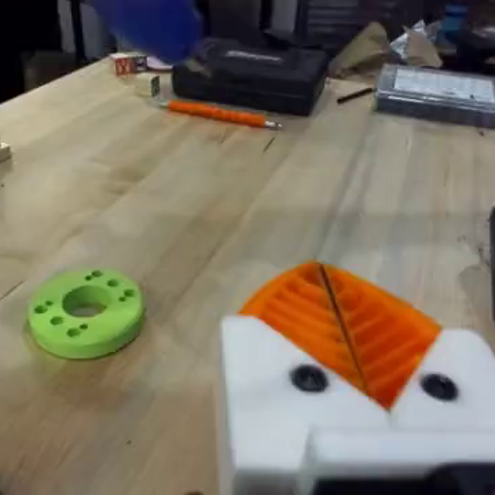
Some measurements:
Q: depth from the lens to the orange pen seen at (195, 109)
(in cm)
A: about 76.7 centimetres
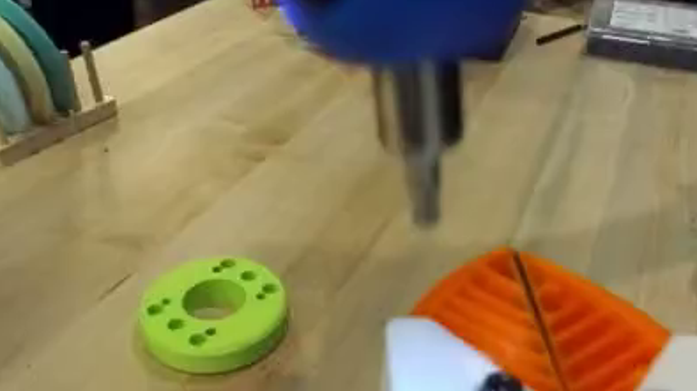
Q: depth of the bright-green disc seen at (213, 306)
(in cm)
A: about 41.0 centimetres
